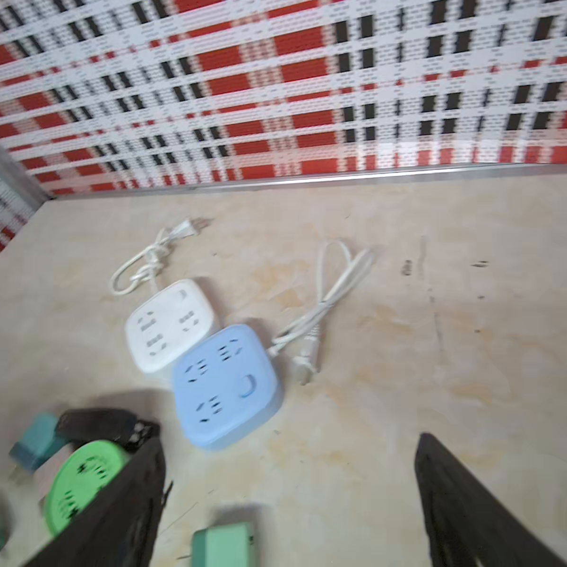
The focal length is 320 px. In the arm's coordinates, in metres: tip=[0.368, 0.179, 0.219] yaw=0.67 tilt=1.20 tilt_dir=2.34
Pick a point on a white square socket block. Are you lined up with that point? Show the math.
White square socket block: at (171, 322)
Going straight down, the gripper lands at: (345, 528)
Error right in the image ≈ -0.174 m
Error up in the image ≈ 0.183 m
Image right, in the arm's axes = (cos(yaw), sin(yaw)) = (cos(0.67), sin(0.67)) = (0.784, 0.621)
Image up, in the arm's axes = (-sin(yaw), cos(yaw)) = (-0.621, 0.784)
Move = error right · image right + error up · image up = -0.174 · (0.784, 0.621) + 0.183 · (-0.621, 0.784) = (-0.250, 0.035) m
Target = tip + move = (0.368, 0.179) + (-0.250, 0.035) = (0.118, 0.214) m
Length of the move = √((-0.250)² + 0.035²) = 0.252 m
Lined up (within 0.02 m)? 0.252 ≥ 0.02, so no
